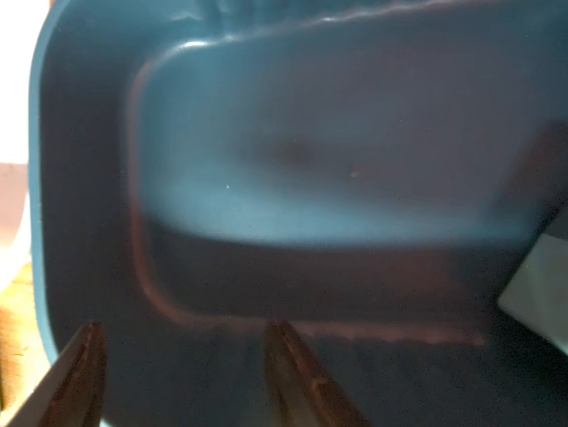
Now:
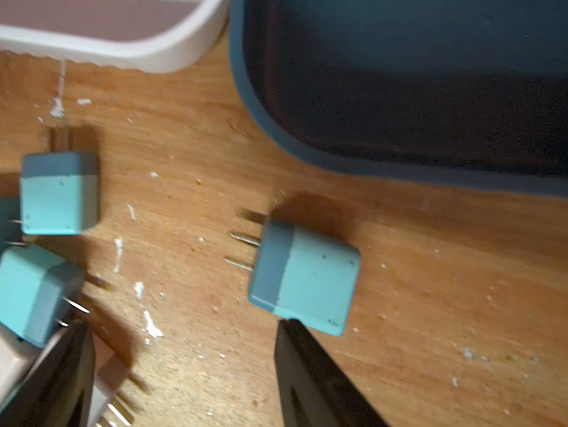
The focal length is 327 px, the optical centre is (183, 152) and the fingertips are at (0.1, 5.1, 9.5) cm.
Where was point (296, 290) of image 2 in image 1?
out of view
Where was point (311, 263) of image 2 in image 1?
out of view
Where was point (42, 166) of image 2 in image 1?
out of view
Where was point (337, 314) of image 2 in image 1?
out of view
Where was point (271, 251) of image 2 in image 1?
out of view
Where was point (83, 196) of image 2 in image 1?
out of view
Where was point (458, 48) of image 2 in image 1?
[329, 205]
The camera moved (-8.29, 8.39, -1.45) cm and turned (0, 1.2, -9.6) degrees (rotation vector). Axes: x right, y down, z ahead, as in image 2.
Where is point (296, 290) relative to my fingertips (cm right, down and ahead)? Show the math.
Match in image 1: out of view, so can't triangulate
Depth: about 15.8 cm
Right of the camera: about 5.5 cm
Down from the camera: about 6.3 cm
From the fingertips = (right, down, depth) - fingertips = (5.5, 6.3, 15.8) - (0.1, 5.1, 9.5) = (5.4, 1.2, 6.3) cm
Would closing now pinch that exact spot? no
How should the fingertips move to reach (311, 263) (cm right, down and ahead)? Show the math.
Match in image 1: out of view, so can't triangulate
Depth: about 15.7 cm
Right of the camera: about 6.2 cm
Down from the camera: about 5.0 cm
From the fingertips = (right, down, depth) - fingertips = (6.2, 5.0, 15.7) - (0.1, 5.1, 9.5) = (6.1, -0.1, 6.2) cm
Would closing now pinch that exact spot? no
